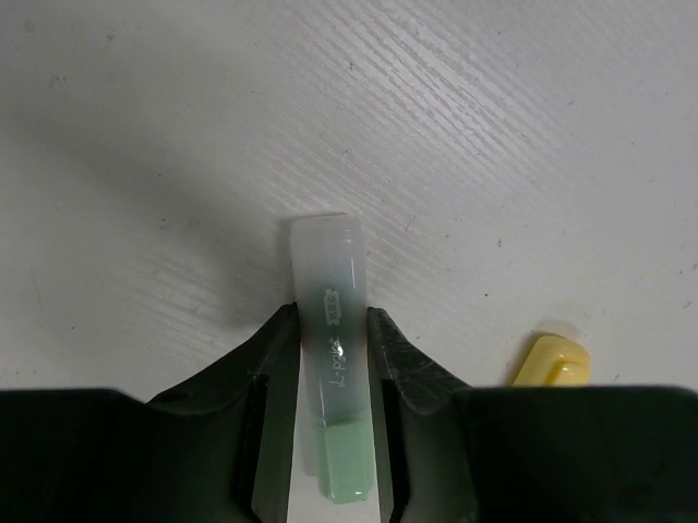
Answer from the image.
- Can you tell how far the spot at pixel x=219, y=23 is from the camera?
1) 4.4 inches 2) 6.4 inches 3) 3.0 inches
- 1) 4.4 inches
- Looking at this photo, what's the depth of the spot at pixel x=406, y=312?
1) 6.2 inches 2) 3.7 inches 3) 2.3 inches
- 1) 6.2 inches
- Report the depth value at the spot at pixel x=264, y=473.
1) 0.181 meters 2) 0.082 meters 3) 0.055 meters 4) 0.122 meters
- 2) 0.082 meters
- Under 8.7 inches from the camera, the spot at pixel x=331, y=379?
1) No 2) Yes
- 2) Yes
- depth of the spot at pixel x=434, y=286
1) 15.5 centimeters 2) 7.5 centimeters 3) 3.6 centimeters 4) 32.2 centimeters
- 1) 15.5 centimeters
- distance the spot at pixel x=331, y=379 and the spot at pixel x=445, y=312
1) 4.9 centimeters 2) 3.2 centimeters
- 1) 4.9 centimeters
